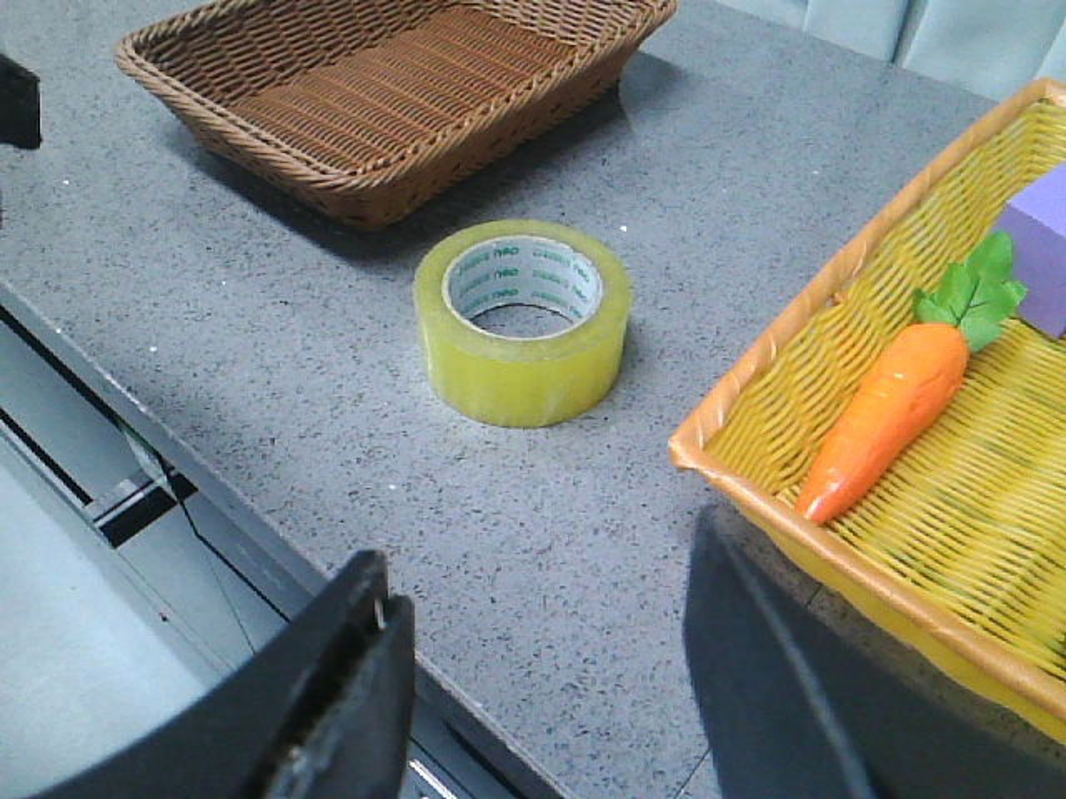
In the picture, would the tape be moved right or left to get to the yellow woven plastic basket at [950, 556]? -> right
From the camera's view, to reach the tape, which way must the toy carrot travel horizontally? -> left
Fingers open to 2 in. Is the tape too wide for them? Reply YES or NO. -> YES
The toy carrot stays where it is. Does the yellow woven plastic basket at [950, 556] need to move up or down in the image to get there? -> up
